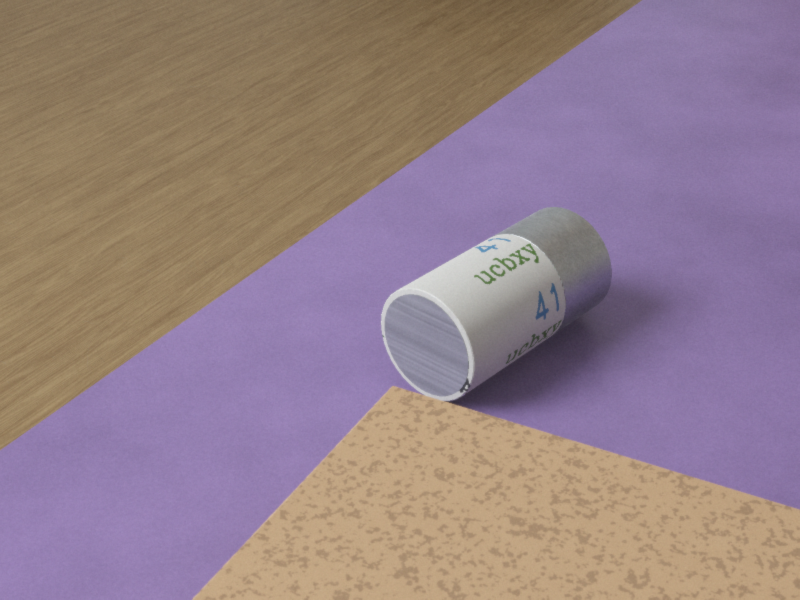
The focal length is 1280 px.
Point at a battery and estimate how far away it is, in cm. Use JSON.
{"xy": [495, 302], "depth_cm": 26.6}
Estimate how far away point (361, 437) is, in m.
0.225
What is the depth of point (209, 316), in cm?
30.3
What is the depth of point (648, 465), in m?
0.218
